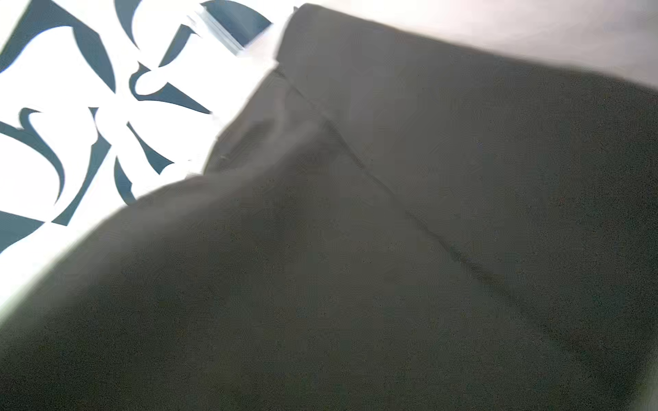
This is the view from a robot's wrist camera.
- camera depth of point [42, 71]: 15 in
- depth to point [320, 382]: 4 in
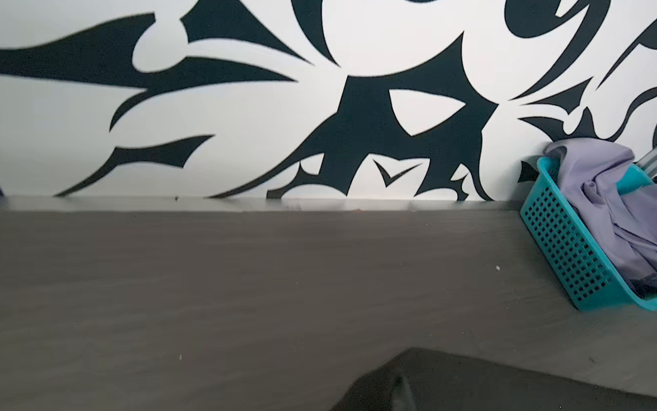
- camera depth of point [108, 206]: 16 in
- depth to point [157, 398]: 12 in
